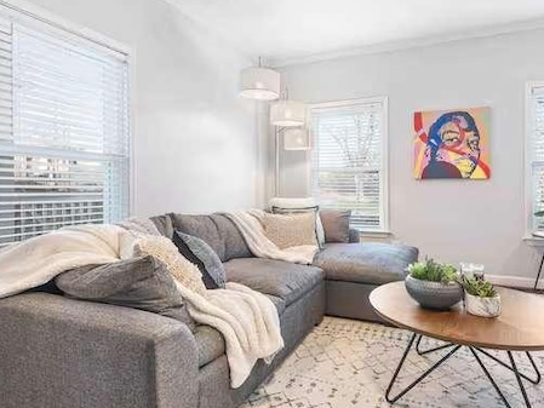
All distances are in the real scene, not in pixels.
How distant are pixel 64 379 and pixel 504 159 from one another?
12.9ft

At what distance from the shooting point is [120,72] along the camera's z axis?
2806 mm

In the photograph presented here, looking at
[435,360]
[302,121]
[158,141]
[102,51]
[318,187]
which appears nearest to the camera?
[435,360]

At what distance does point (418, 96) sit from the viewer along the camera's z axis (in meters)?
3.99

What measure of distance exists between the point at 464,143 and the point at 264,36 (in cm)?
234

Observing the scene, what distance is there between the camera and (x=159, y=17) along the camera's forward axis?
123 inches

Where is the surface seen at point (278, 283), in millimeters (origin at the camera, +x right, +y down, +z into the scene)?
(42, 488, 2319)

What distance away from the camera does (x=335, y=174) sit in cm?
449

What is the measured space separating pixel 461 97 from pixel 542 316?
2.75 m

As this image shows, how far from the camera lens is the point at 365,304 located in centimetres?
285

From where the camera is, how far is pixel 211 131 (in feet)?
12.5

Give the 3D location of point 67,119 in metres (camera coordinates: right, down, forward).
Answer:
(-1.27, -0.53, 2.45)

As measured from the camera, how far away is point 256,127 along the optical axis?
4600 millimetres

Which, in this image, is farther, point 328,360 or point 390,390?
point 328,360

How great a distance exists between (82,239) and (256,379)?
42.1 inches

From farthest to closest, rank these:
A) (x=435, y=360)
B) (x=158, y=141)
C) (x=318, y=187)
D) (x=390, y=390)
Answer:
(x=318, y=187)
(x=158, y=141)
(x=435, y=360)
(x=390, y=390)

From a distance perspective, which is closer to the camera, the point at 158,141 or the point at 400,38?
the point at 158,141

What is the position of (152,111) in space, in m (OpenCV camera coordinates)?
(-0.94, -0.73, 3.06)

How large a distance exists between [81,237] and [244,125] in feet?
9.16

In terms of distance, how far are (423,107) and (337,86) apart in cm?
100

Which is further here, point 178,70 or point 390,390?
point 178,70

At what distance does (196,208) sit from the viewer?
11.8 ft

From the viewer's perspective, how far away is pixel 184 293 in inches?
66.3
